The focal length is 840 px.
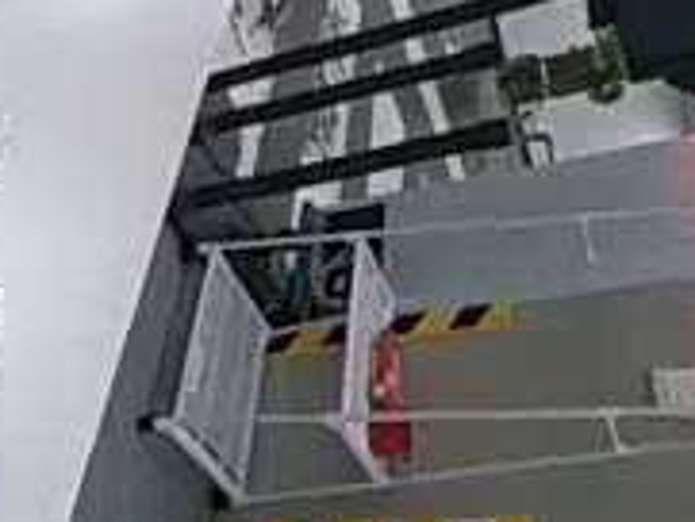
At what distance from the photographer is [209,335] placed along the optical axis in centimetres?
216.4

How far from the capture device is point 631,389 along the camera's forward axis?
208.7 centimetres

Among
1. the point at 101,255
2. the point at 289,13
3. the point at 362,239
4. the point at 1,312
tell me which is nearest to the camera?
the point at 1,312

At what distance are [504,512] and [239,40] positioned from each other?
5.752 feet

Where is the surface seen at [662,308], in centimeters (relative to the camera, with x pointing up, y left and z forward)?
(-12.0, -79.1, 219.1)

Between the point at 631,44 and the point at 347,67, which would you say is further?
the point at 347,67

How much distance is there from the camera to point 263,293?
261.1cm

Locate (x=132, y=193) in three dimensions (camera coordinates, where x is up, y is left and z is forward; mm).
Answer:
(39, 126, 475)

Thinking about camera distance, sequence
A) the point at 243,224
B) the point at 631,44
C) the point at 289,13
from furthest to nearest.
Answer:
1. the point at 289,13
2. the point at 243,224
3. the point at 631,44

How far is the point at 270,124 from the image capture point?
9.572 ft

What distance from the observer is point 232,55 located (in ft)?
9.023

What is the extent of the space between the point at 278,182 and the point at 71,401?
6.171 feet

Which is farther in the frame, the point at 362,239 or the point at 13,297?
the point at 362,239

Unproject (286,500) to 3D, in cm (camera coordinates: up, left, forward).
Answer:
(-62.3, 16.5, 217.9)

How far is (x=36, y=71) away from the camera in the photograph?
0.408 metres

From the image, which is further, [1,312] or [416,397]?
[416,397]

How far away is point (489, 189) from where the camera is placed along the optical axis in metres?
2.675

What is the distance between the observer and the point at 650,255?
7.496ft

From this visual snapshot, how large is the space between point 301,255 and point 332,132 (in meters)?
1.034

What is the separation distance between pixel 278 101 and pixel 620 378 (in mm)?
1208

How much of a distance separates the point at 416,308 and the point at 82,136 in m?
2.064

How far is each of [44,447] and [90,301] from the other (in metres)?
0.081

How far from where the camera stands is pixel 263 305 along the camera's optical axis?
8.535 feet
